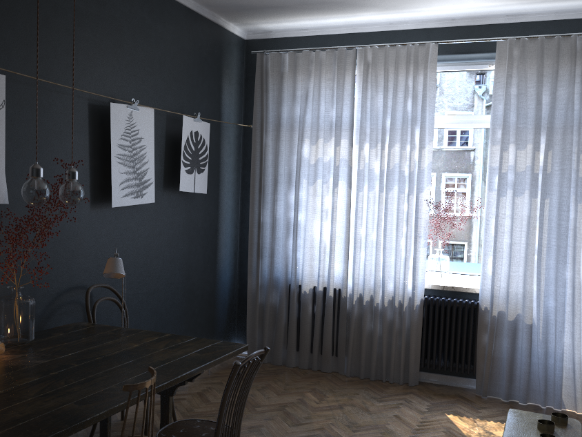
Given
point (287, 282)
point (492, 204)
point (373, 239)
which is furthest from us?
point (287, 282)

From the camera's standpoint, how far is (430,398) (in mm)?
4674

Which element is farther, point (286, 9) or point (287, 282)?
point (287, 282)

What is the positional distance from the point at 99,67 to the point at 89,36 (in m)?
0.19

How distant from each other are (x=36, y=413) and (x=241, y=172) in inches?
151

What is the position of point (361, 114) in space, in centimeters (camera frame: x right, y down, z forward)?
(59, -85, 509)

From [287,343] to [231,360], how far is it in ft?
1.88

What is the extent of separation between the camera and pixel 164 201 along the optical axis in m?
4.64

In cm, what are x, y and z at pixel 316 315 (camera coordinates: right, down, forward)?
(23, 85, 531)

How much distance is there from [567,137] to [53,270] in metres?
3.66

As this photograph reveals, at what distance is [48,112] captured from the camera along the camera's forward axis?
353 centimetres

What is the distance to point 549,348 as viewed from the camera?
458 cm

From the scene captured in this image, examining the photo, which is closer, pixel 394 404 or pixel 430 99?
pixel 394 404

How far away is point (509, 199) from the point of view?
470 cm

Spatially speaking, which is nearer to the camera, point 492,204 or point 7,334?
point 7,334

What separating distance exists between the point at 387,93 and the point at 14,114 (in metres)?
2.89

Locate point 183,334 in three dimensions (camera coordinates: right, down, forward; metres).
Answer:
(-0.87, 0.94, 4.96)

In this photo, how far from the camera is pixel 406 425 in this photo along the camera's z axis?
408cm

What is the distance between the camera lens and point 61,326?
349cm

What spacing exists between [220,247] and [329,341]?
1272 millimetres

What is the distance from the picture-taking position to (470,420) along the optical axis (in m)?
4.23

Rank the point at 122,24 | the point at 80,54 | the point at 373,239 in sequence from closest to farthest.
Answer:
1. the point at 80,54
2. the point at 122,24
3. the point at 373,239

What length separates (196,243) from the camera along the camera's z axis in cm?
509
